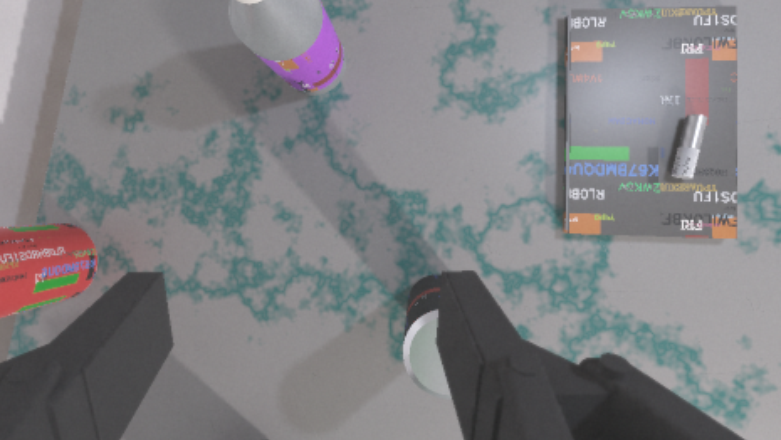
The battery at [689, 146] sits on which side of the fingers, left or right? right
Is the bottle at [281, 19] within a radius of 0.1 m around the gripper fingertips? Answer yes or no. no
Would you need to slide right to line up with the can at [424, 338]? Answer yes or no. yes
